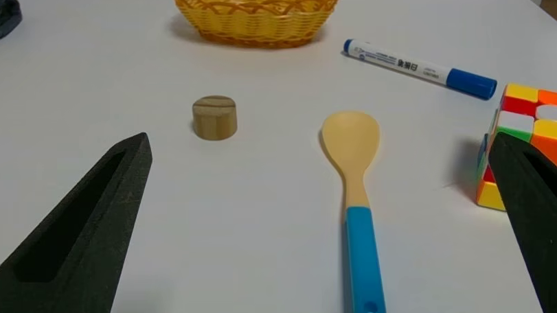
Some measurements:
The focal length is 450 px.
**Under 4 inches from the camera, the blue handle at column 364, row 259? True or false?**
false

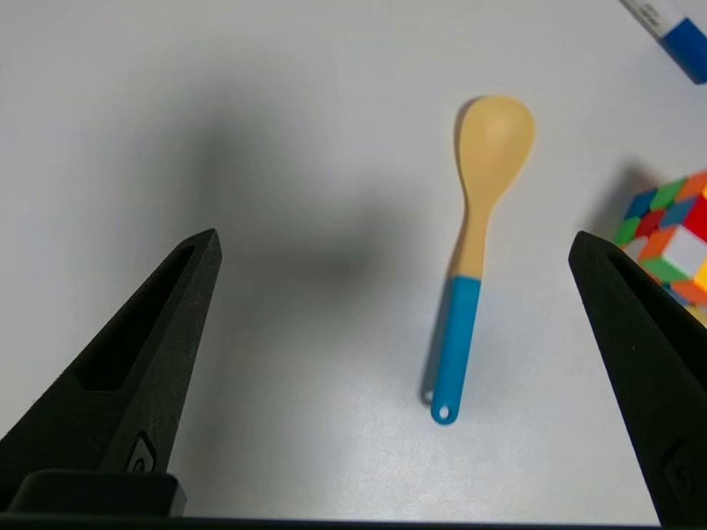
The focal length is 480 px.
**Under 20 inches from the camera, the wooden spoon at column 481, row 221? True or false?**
true

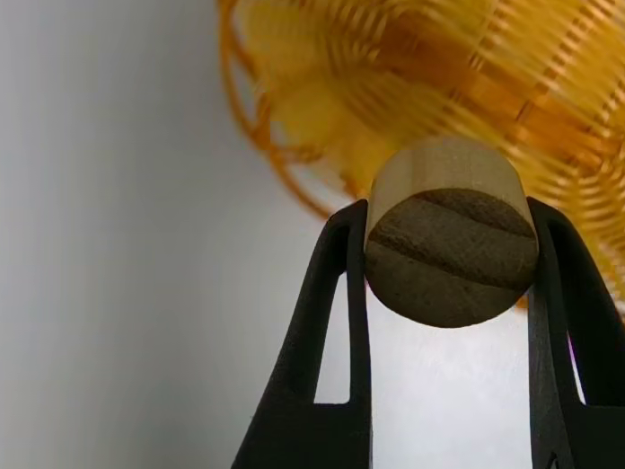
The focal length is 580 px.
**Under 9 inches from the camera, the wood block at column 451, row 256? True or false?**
true

